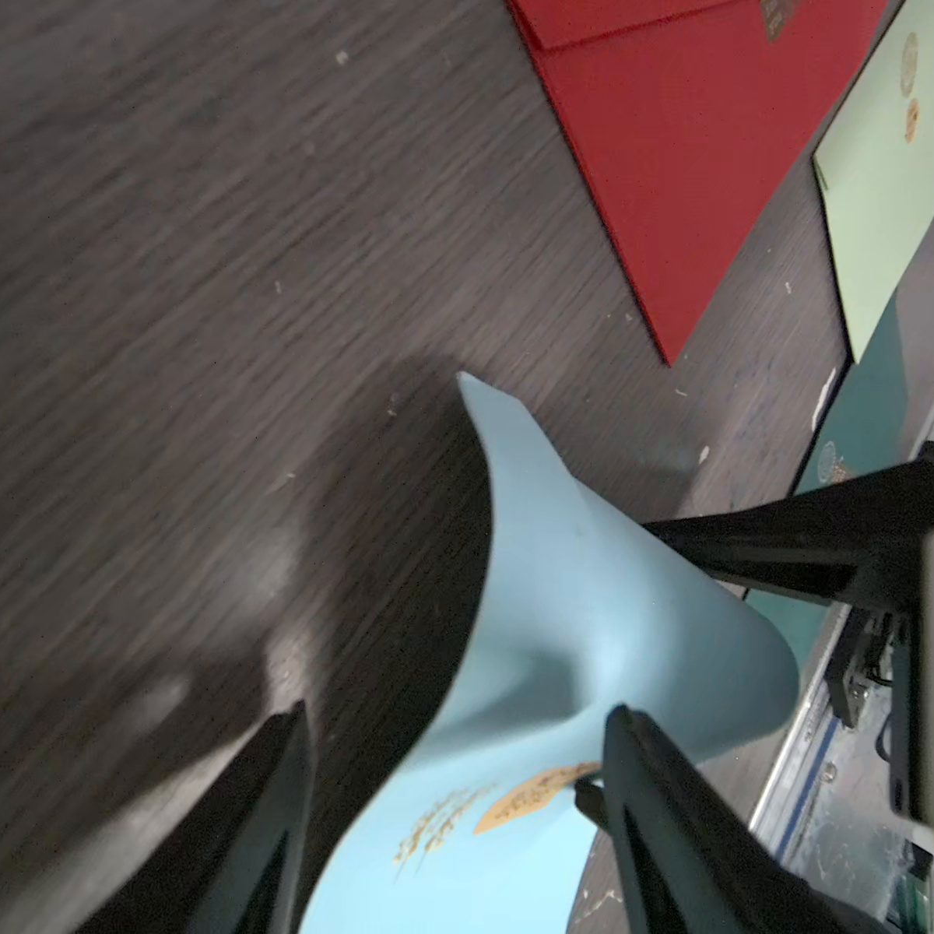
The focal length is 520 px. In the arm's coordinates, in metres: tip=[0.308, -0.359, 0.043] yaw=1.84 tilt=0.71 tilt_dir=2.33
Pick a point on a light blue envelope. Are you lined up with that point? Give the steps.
Light blue envelope: pixel (608, 624)
Where the gripper would land, going straight down: (374, 681)
Gap right in the image: about 0.026 m
Gap up in the image: about 0.021 m
Image right, in the arm's axes = (cos(yaw), sin(yaw)) = (cos(1.84), sin(1.84)) = (-0.266, 0.964)
Image up, in the arm's axes = (-sin(yaw), cos(yaw)) = (-0.964, -0.266)
Move = gap right * image right + gap up * image up = 0.026 * (-0.266, 0.964) + 0.021 * (-0.964, -0.266) = (-0.027, 0.019) m
New position = tip + move = (0.308, -0.359) + (-0.027, 0.019) = (0.281, -0.340) m
Length of the move = sqrt((-0.027)^2 + 0.019^2) = 0.033 m
Lined up (within 0.02 m)? 0.033 >= 0.02, so no
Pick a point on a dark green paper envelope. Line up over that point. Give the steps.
Dark green paper envelope: pixel (857, 445)
Where the gripper would land, going straight down: (374, 681)
Gap right in the image: about 0.304 m
Gap up in the image: about 0.021 m
Image right, in the arm's axes = (cos(yaw), sin(yaw)) = (cos(1.84), sin(1.84)) = (-0.266, 0.964)
Image up, in the arm's axes = (-sin(yaw), cos(yaw)) = (-0.964, -0.266)
Move = gap right * image right + gap up * image up = 0.304 * (-0.266, 0.964) + 0.021 * (-0.964, -0.266) = (-0.101, 0.287) m
New position = tip + move = (0.308, -0.359) + (-0.101, 0.287) = (0.207, -0.072) m
Length of the move = sqrt((-0.101)^2 + 0.287^2) = 0.304 m
Lined up to begin with (within 0.02 m)? 0.304 >= 0.02, so no
